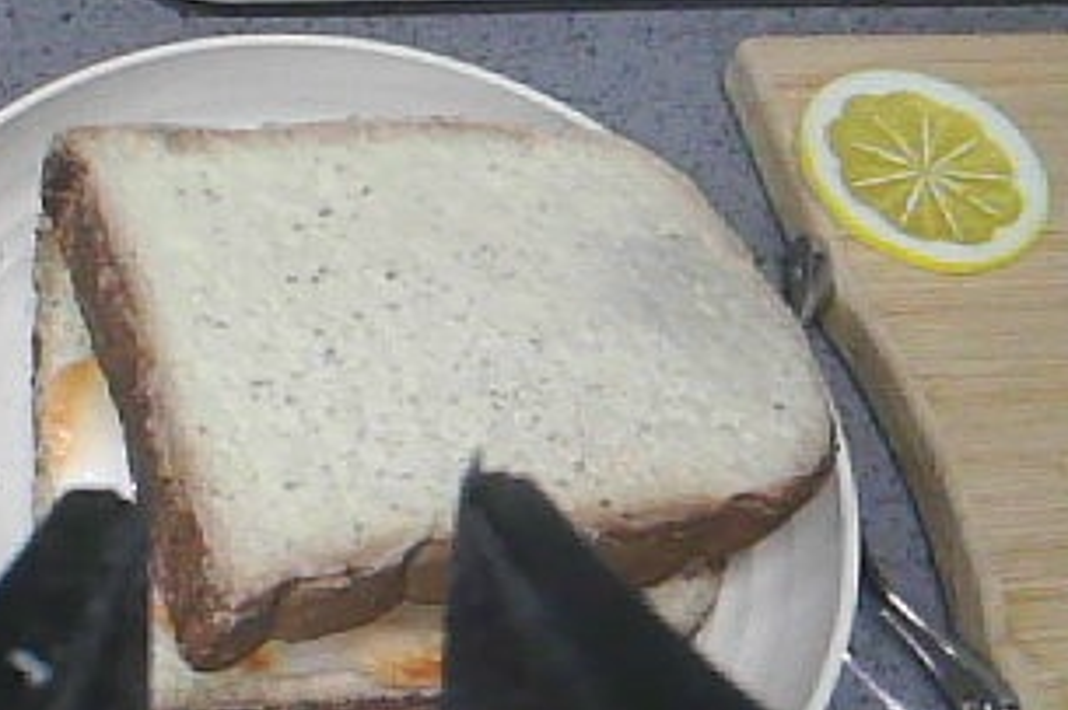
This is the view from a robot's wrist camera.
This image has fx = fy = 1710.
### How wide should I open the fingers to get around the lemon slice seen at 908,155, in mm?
about 59 mm

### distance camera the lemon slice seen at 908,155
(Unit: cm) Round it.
about 40 cm

